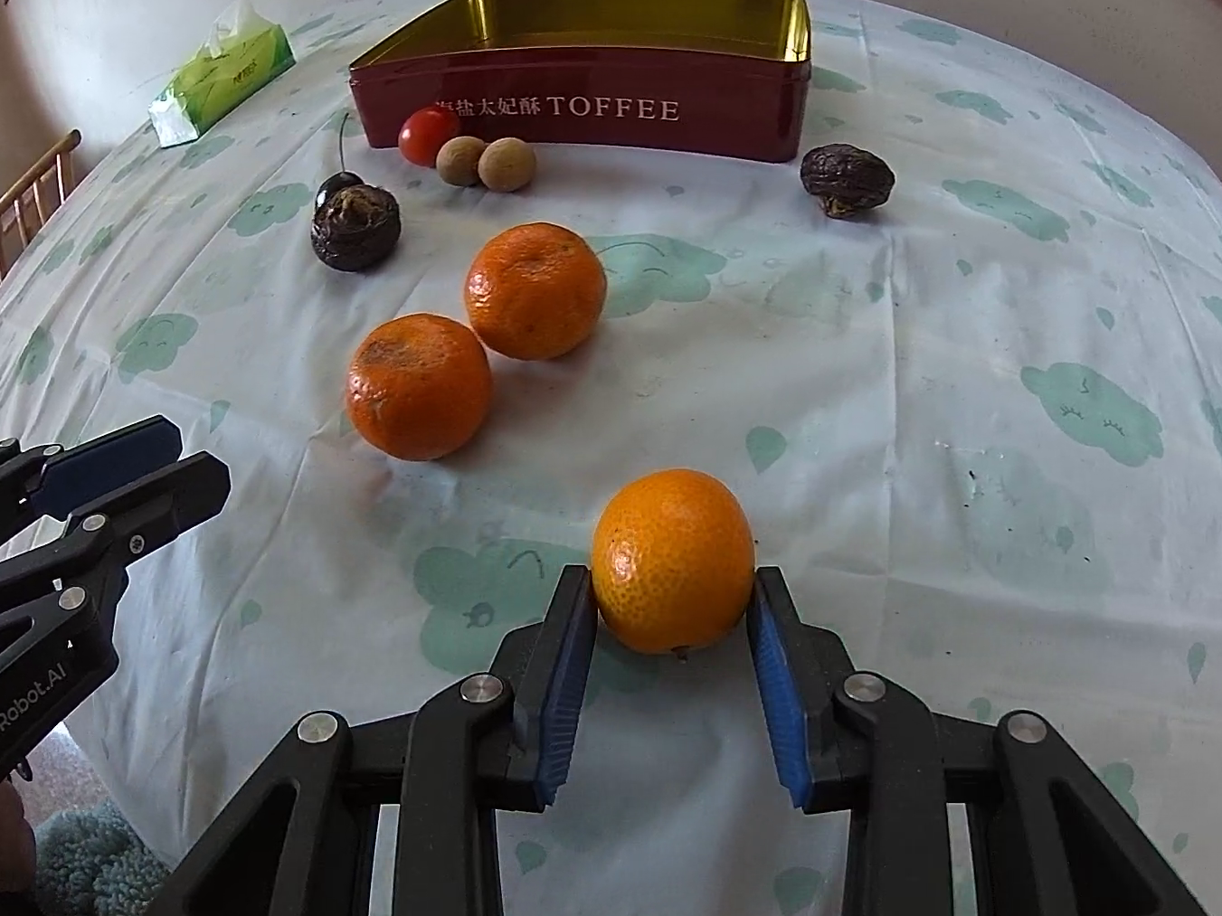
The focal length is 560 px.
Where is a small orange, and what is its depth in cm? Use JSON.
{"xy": [670, 542], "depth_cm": 10.6}
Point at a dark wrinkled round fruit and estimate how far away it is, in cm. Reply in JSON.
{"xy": [846, 179], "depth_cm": 19.0}
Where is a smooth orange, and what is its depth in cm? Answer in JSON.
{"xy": [419, 379], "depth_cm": 12.8}
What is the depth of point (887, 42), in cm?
34.8
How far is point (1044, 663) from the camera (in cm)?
11.9
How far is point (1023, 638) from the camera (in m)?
0.123
